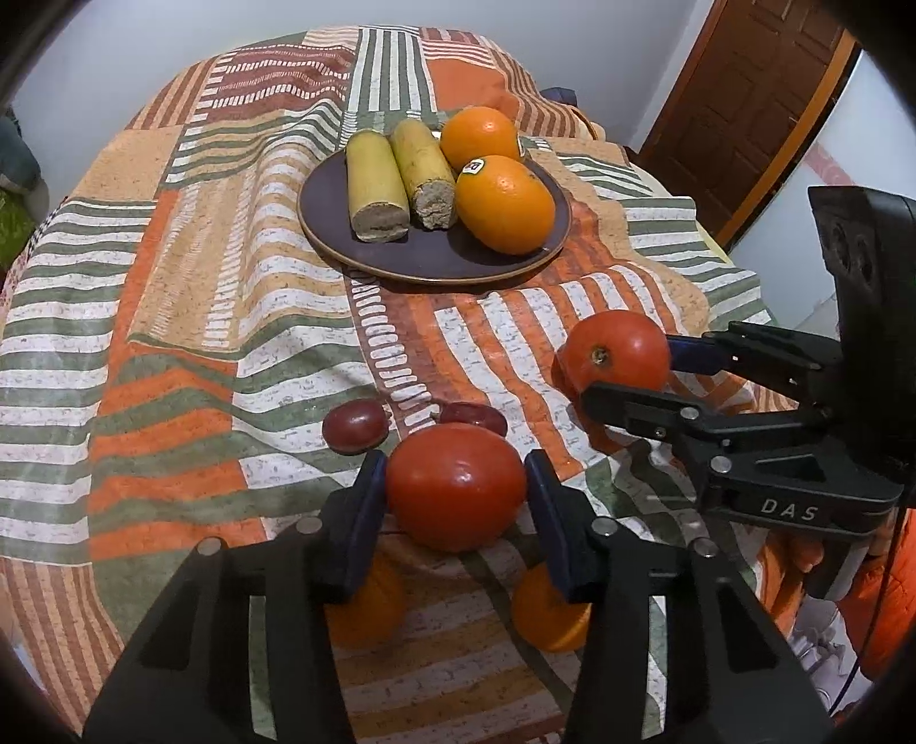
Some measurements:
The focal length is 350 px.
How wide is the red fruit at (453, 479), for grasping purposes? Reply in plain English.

Just about 4.4 centimetres.

